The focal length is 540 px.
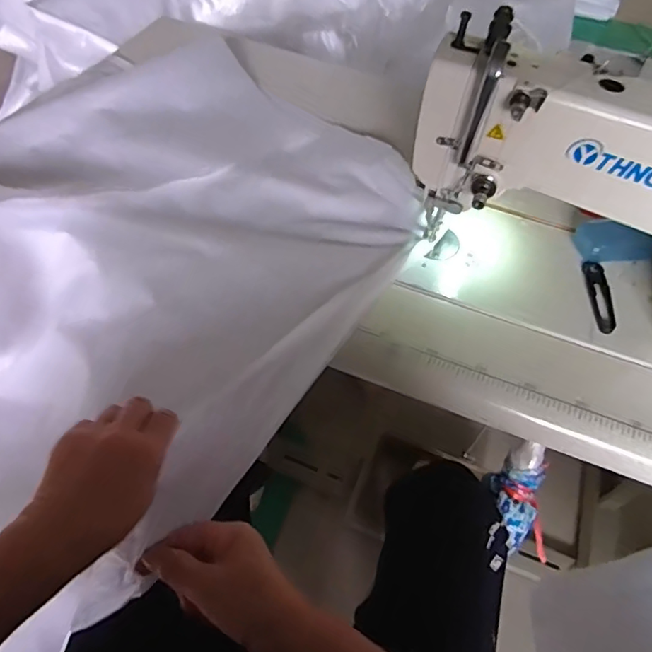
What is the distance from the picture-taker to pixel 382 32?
38.35 inches

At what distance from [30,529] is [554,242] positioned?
2.033 feet

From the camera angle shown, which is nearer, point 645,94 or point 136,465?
point 136,465

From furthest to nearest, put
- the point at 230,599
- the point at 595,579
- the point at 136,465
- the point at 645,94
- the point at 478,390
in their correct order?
the point at 595,579, the point at 478,390, the point at 645,94, the point at 136,465, the point at 230,599

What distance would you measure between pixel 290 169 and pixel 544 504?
105.9cm

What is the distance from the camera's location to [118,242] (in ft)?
1.86

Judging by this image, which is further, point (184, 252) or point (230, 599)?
point (184, 252)

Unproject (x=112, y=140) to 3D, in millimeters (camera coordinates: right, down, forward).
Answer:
(-273, -237, 684)

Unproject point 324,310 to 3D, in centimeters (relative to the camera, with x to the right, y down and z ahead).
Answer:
(-0.1, -1.6, 54.6)

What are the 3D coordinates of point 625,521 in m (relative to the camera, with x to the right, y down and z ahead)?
(0.643, 0.420, 1.149)

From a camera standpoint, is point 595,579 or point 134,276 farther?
point 595,579

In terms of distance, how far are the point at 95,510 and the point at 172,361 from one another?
0.530 feet

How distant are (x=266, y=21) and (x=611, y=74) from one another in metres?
0.72

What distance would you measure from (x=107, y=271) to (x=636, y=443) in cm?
55.0

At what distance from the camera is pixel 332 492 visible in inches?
47.99

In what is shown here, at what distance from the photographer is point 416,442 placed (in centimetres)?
119.9

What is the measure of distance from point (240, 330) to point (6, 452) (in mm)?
257

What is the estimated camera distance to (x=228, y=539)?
1.292 feet

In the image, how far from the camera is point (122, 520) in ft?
1.31

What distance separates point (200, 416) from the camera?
476 mm

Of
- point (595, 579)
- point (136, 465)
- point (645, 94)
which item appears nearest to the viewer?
point (136, 465)

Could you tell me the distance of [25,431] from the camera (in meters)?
0.53

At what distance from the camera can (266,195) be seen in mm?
662
